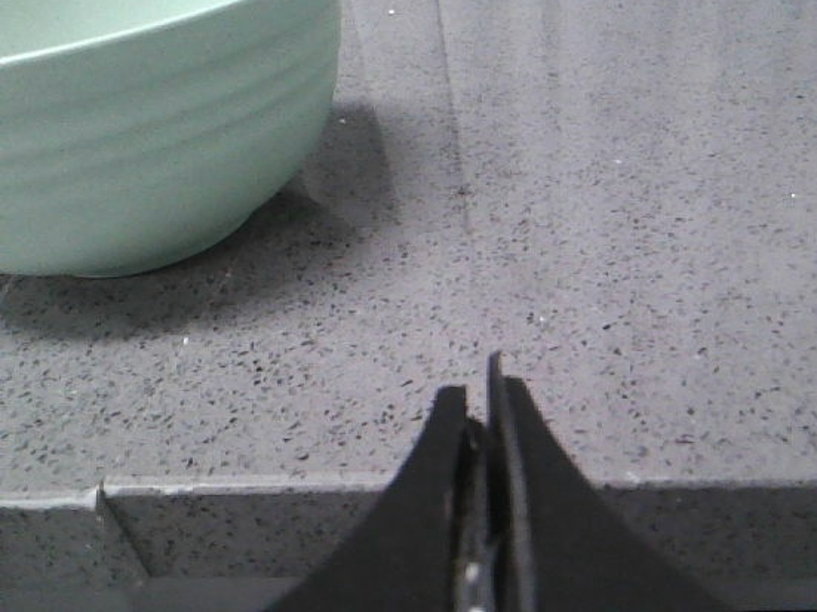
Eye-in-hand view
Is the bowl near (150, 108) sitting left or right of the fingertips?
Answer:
left
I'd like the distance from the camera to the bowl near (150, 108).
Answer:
20.1 centimetres
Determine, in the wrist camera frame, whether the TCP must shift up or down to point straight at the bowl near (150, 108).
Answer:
up
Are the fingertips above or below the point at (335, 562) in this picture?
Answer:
above
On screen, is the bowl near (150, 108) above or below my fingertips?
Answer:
above
